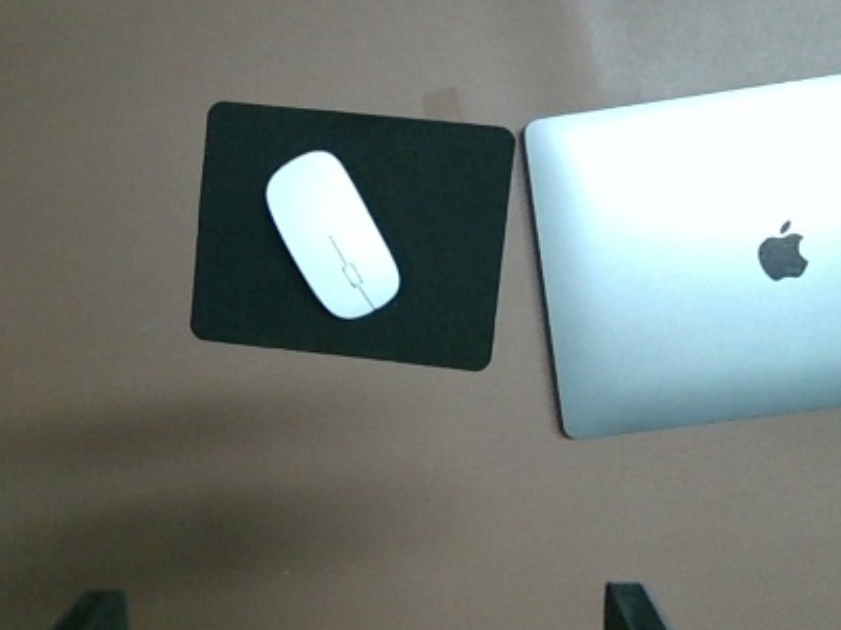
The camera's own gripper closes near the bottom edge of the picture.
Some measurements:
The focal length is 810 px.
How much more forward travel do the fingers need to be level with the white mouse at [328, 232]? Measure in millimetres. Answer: 361
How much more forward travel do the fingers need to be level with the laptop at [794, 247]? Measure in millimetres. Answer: 356
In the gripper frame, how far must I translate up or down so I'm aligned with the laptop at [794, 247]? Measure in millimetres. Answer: 64 up
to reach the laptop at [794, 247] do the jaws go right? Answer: Yes.
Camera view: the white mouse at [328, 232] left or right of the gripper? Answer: left
